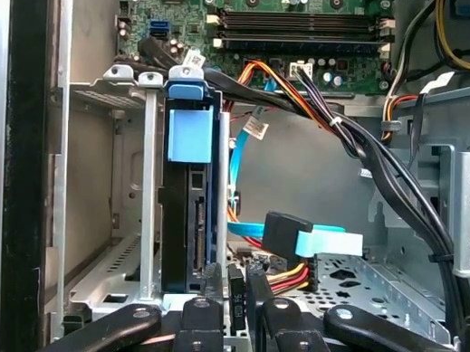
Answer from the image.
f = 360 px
the blue plastic latch seen at (189,126) camera range = 7.0 in
